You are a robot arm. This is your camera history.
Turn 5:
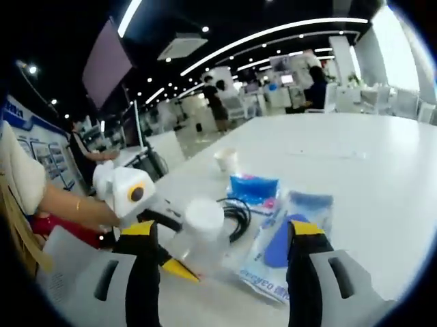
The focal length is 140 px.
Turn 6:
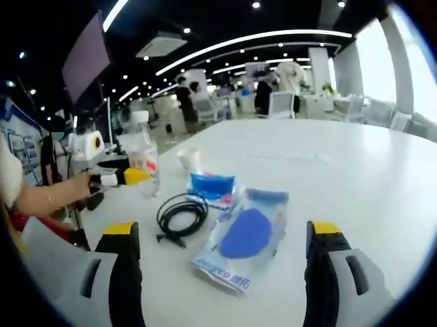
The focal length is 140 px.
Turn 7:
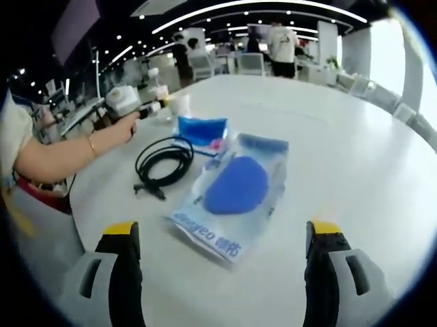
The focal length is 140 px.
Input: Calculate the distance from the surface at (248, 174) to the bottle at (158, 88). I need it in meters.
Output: ~0.36 metres
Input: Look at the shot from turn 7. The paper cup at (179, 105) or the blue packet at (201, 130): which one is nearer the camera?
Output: the blue packet
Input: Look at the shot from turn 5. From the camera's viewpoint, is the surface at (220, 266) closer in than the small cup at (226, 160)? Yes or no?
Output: yes
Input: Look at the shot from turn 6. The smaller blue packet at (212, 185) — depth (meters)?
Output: ~0.34 metres
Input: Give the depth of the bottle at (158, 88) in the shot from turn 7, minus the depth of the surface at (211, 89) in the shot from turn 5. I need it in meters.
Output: -2.81 metres
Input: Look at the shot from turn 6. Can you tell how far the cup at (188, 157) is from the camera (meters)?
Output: ~0.42 metres
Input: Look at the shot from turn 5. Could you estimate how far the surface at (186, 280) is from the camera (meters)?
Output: ~0.18 metres
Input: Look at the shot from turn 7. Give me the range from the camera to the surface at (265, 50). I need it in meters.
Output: ~2.30 metres
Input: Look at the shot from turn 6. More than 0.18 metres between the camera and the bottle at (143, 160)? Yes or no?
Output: yes
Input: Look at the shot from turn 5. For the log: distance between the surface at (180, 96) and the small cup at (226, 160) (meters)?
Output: ~5.42 metres
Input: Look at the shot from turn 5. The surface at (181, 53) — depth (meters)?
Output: ~2.73 metres
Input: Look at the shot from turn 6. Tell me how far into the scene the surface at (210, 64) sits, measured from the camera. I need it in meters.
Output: ~4.73 metres
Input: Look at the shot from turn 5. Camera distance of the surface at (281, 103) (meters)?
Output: ~4.13 metres
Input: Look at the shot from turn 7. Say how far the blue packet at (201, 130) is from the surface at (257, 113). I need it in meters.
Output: ~0.19 metres
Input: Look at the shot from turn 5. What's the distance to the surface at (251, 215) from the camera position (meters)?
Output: ~0.28 metres
